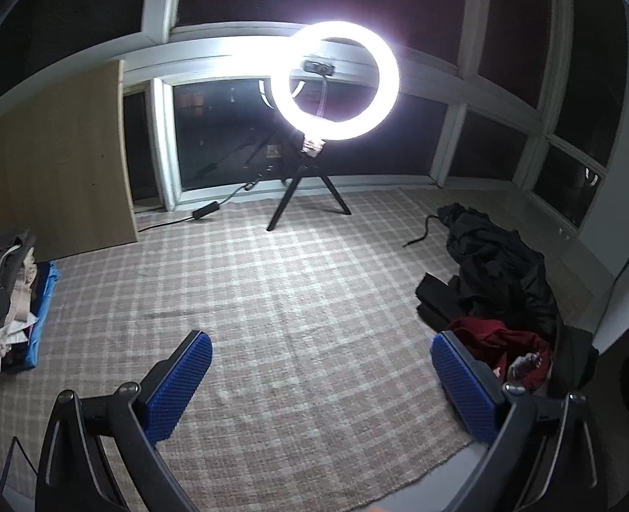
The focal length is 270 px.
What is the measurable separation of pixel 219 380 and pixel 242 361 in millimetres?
44

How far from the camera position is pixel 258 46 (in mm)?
420

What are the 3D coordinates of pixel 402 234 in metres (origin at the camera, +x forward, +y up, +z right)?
(0.610, 0.052, 0.211)

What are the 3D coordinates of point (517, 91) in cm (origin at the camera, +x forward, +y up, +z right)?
(71.0, 70.8, 87.1)

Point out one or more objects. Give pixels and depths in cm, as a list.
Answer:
- tripod (289, 196): 56.1 cm
- dark red garment (497, 343): 30.3 cm

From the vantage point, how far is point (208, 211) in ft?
1.861

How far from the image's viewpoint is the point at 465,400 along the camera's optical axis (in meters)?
0.071

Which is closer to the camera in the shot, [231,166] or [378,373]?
[378,373]

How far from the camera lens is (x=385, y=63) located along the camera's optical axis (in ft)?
1.250

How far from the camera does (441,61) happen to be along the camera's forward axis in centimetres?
58.6

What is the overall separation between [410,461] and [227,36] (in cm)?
80.6

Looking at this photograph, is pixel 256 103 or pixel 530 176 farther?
pixel 530 176

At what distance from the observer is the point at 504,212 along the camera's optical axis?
0.824 meters

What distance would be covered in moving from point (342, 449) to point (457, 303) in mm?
323

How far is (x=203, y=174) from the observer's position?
2.094ft

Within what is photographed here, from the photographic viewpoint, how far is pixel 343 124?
1.543 feet

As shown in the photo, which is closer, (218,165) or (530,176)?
(218,165)

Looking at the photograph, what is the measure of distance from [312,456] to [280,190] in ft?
2.061
